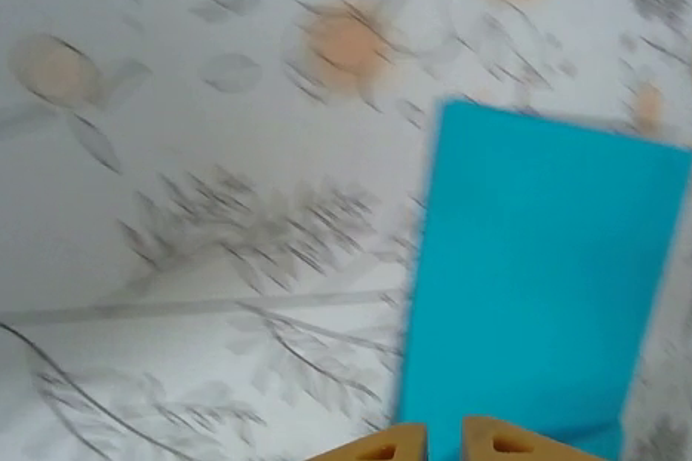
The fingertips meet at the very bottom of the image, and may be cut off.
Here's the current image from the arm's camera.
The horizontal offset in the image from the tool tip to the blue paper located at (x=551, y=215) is 3.0 cm to the right.
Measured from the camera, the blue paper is 16.3 cm away.
